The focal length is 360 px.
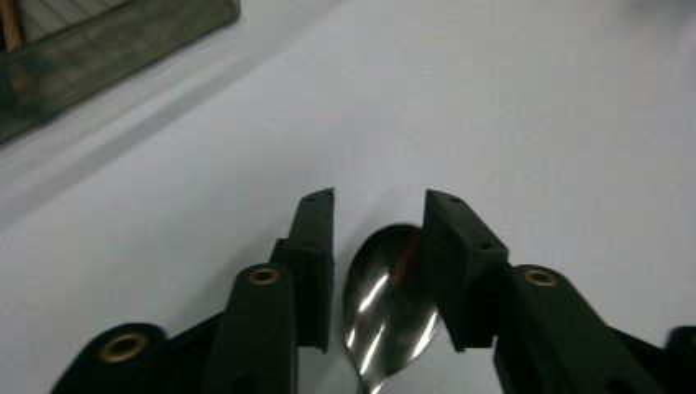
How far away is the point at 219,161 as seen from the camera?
0.498 feet

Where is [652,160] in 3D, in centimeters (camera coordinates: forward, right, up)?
(18.5, 15.9, 1.9)

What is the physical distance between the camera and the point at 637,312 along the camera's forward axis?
0.474 ft

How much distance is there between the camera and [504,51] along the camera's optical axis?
0.687 feet

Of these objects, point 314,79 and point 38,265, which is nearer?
point 38,265

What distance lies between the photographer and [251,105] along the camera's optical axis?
167 millimetres

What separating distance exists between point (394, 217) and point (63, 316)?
0.403 feet

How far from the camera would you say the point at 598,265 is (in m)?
0.152

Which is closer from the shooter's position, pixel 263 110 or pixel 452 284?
pixel 452 284

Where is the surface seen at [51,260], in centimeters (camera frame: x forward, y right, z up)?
(12.5, -10.5, -2.2)

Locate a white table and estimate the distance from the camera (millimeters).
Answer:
(532, 99), 194 millimeters

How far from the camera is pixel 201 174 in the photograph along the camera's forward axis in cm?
14.8

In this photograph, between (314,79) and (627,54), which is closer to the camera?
(314,79)

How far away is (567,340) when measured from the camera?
0.176 ft

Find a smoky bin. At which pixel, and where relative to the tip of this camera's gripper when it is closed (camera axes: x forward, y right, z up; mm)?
(100, 61), offset (33, -112, 64)

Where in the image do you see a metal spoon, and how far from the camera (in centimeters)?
[386,317], 10.7 centimeters

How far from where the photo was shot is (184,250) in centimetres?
13.3

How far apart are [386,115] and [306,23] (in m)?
0.075

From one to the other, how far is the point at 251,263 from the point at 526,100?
165 millimetres

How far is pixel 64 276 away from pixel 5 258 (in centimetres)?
2.2
